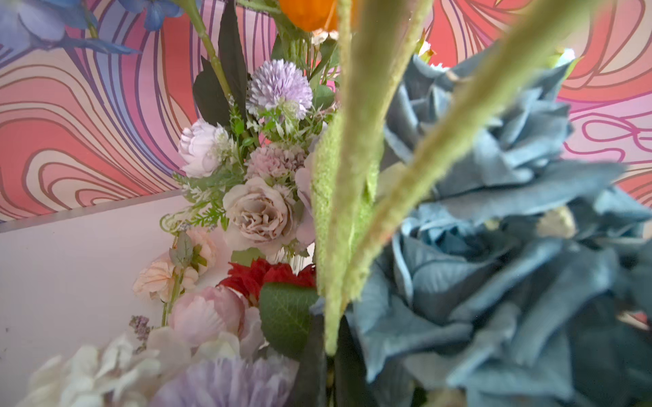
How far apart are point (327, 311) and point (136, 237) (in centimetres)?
48.9

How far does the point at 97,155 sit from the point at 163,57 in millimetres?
204

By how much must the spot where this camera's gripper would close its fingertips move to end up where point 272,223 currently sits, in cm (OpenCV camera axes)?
(-4.1, -3.5, 7.9)

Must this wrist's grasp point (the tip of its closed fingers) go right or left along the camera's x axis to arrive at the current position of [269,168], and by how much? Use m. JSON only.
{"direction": "left", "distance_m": 0.048}

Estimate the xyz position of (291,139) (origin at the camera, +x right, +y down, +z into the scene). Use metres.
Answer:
(-0.033, -0.050, 0.201)

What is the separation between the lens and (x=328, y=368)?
2.64 inches

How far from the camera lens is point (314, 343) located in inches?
2.99

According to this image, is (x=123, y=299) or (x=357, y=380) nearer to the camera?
(x=357, y=380)

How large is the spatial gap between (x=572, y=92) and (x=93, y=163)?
905 mm

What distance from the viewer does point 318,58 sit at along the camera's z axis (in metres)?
0.229

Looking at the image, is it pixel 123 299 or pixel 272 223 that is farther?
pixel 123 299

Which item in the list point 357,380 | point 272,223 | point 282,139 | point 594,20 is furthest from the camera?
point 594,20

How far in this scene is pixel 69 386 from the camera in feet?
0.232

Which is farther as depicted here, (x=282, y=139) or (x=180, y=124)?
(x=180, y=124)

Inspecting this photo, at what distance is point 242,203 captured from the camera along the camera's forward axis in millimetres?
175

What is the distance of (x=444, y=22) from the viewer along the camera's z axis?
58.0 centimetres

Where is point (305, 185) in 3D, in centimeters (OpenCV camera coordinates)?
(-1.7, -1.1, 17.8)

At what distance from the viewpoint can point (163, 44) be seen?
14.75 inches

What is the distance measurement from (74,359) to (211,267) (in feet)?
1.223

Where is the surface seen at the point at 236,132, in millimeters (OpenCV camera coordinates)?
(-84, -58, 208)

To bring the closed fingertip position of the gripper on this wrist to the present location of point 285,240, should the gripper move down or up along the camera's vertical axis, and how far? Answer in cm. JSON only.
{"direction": "up", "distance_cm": 2.1}

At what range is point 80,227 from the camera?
401mm

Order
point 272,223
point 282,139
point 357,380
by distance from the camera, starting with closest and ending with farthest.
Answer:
1. point 357,380
2. point 272,223
3. point 282,139

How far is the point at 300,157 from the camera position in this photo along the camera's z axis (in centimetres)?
19.7

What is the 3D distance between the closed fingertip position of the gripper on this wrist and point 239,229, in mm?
111

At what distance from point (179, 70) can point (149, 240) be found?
29.4 centimetres

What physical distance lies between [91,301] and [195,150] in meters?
0.326
